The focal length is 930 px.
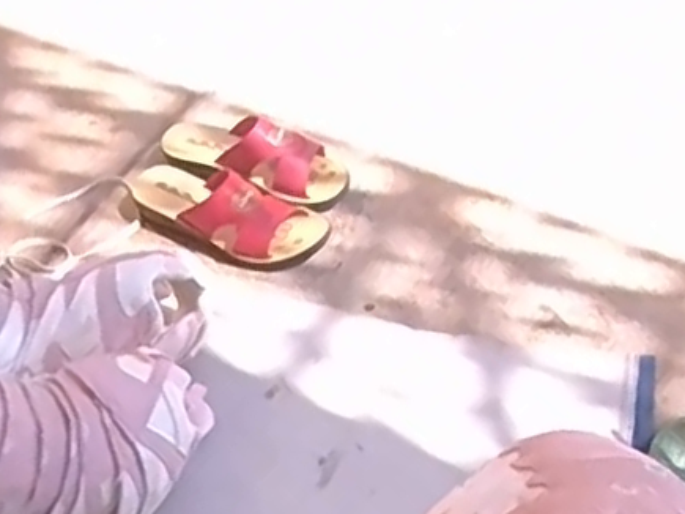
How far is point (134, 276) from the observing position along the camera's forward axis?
2.725ft

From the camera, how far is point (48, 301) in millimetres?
839

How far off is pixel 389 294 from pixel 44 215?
1.354 feet

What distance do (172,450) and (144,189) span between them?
1.222ft

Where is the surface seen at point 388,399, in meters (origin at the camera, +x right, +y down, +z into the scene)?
(0.044, 0.137, 0.899)

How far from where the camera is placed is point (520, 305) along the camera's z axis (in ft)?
3.189

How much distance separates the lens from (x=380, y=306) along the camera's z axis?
3.201 feet

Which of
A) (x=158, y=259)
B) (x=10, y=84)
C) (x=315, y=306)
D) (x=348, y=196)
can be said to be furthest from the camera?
(x=10, y=84)

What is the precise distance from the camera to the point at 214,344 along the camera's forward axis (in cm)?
93.6

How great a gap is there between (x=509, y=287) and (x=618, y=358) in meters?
0.137

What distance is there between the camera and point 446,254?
3.337 ft

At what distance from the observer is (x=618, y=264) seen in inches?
38.86

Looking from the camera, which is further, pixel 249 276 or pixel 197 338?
pixel 249 276

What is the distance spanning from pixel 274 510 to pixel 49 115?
61.4 cm

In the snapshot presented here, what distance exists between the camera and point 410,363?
0.920m

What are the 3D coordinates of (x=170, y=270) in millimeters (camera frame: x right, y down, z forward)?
(-155, 12, 849)

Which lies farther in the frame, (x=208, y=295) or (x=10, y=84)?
(x=10, y=84)

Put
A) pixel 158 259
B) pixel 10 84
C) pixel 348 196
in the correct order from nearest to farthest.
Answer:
pixel 158 259, pixel 348 196, pixel 10 84

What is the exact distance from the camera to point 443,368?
913 mm

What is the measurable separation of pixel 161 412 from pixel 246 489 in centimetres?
13.4

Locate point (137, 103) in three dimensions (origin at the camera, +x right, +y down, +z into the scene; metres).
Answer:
(-0.268, -0.201, 1.235)

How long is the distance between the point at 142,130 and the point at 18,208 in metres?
0.179

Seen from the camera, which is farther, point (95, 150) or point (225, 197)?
point (95, 150)
